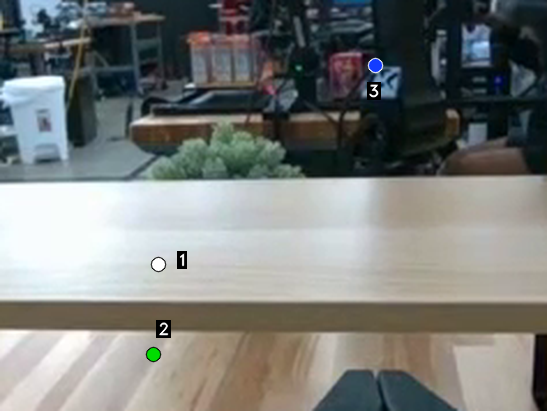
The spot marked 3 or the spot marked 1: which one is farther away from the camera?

the spot marked 3

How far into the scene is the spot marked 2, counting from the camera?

58.3 cm

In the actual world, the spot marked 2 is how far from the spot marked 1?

27.9 cm

